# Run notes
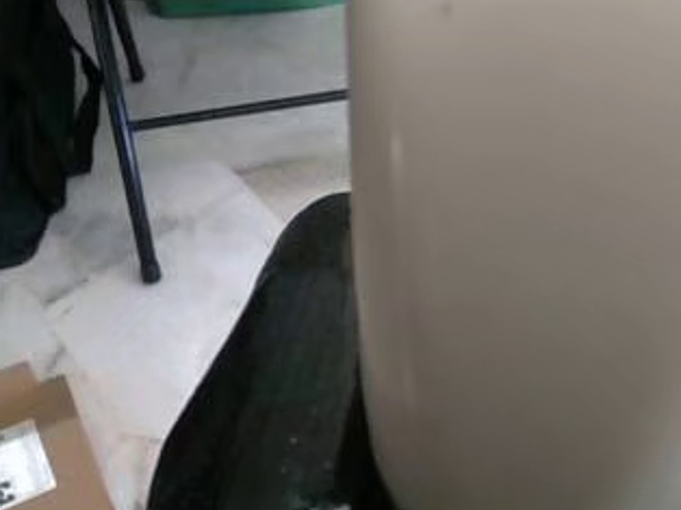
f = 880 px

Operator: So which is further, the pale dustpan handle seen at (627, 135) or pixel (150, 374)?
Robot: Farther: pixel (150, 374)
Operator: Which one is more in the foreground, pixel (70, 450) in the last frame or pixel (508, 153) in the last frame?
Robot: Pixel (508, 153) in the last frame is nearer the lens.
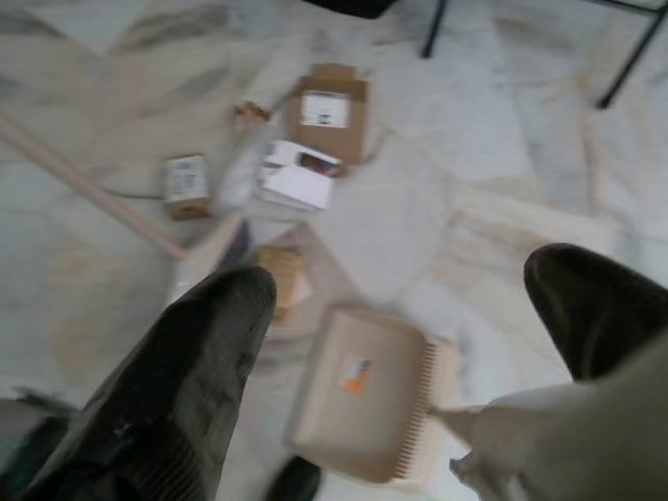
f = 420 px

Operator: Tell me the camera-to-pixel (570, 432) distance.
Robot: That's 61 mm.
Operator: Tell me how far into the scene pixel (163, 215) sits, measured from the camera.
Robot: Depth: 875 mm.
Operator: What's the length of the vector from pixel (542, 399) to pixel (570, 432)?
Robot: About 22 mm apart.
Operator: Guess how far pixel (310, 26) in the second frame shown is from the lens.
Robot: 1019 mm.
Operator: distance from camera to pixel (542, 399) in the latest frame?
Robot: That's 82 mm.
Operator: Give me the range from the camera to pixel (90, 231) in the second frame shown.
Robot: 881 mm, roughly.
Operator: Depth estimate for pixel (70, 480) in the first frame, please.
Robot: I'd say 860 mm.
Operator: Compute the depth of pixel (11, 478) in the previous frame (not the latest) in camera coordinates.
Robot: It's roughly 856 mm from the lens.
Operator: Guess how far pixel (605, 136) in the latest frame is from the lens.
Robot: The camera is 917 mm from pixel (605, 136) in the latest frame.
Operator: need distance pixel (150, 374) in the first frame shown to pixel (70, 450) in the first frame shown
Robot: 136 mm
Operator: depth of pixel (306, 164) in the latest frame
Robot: About 852 mm from the camera.
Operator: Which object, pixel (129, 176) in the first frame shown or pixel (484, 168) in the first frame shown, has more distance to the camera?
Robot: I think pixel (129, 176) in the first frame shown.
